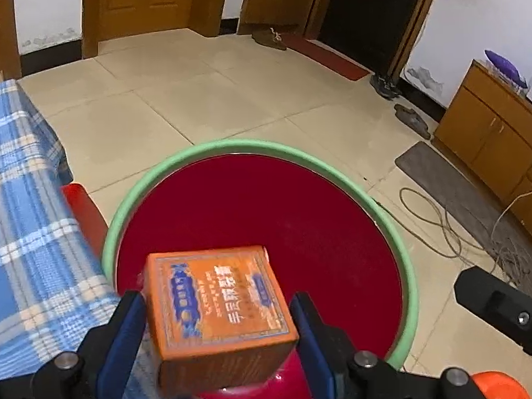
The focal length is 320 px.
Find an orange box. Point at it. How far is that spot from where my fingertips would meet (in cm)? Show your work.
Where the fingertips would meet: at (221, 299), depth ≈ 13.1 cm
Orange box: at (220, 314), depth ≈ 10.4 cm
Ahead = object depth − fingertip depth = 10.4 − 13.1 = -2.7 cm
Right of the fingertips ≈ 0.0 cm
Down from the fingertips ≈ -0.2 cm
Distance = √(ahead² + right² + down²) = √((-2.7)² + 0.0² + (-0.2)²) = 2.7 cm
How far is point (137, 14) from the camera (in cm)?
170.9
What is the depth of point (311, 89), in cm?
167.5
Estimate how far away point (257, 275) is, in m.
0.116
